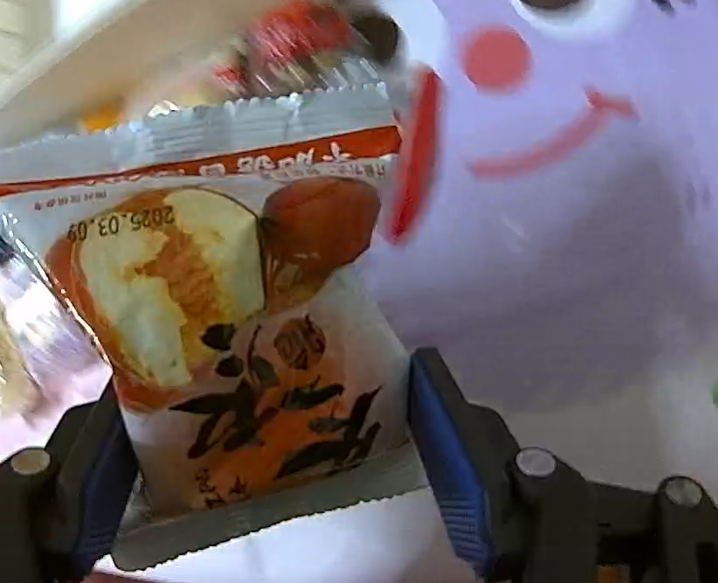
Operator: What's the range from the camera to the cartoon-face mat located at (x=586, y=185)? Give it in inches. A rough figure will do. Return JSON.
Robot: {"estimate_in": 9}
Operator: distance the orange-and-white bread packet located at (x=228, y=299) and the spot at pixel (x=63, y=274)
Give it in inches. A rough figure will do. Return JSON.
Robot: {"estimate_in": 1}
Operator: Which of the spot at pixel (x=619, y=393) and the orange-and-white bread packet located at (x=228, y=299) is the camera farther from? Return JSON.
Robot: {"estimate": "spot at pixel (x=619, y=393)"}
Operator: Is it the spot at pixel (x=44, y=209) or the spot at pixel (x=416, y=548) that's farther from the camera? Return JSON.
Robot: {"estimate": "spot at pixel (x=416, y=548)"}
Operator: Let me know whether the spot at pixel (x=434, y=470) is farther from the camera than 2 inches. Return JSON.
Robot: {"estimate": true}
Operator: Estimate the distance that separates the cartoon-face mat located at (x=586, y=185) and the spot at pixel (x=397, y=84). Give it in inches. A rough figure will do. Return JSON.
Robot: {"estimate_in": 4}
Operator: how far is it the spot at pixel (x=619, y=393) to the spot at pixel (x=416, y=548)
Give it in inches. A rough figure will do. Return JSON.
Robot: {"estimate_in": 5}
